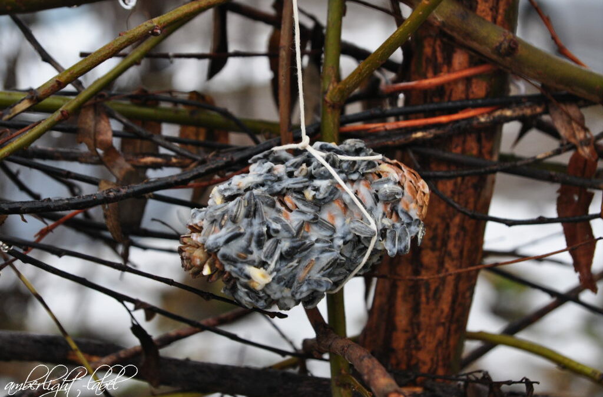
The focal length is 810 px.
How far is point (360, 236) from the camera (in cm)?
29.3
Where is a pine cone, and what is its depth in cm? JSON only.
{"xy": [301, 224], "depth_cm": 28.8}
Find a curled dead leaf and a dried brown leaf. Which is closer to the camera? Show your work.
Curled dead leaf: at (112, 214), depth ≈ 35.7 cm
Dried brown leaf: at (576, 208), depth ≈ 40.2 cm
Comparison: 35.7 < 40.2
Closer: curled dead leaf
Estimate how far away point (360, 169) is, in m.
0.303
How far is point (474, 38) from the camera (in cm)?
36.3
